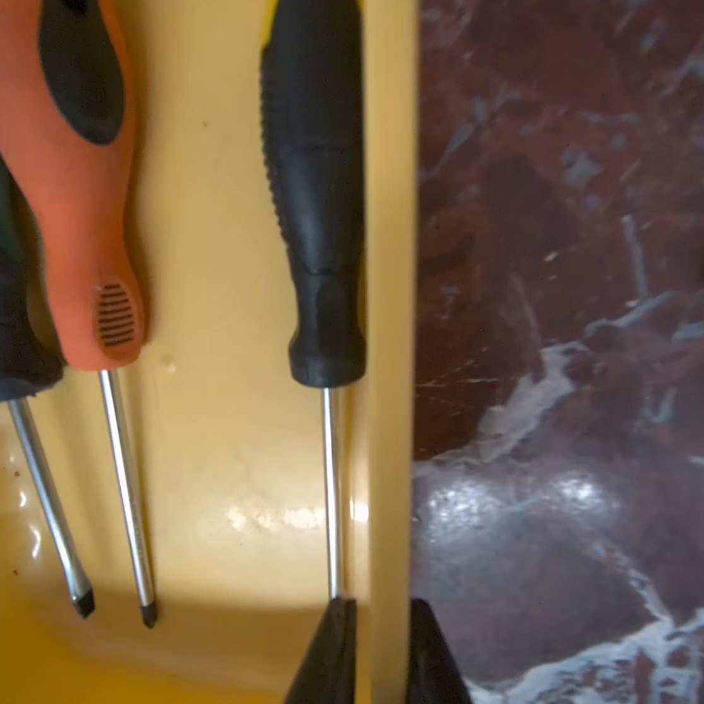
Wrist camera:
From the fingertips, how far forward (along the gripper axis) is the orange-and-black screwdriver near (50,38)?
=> 5.5 cm
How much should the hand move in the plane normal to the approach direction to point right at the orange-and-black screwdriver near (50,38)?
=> left 7.5 cm / up 10.8 cm
